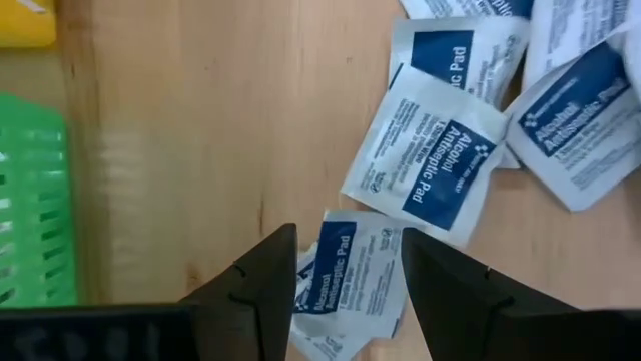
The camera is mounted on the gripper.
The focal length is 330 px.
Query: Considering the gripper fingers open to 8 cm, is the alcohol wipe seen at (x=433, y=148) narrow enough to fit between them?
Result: Yes
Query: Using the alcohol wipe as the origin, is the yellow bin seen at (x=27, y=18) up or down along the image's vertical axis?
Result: Up
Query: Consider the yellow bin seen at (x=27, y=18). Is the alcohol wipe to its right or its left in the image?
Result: Right
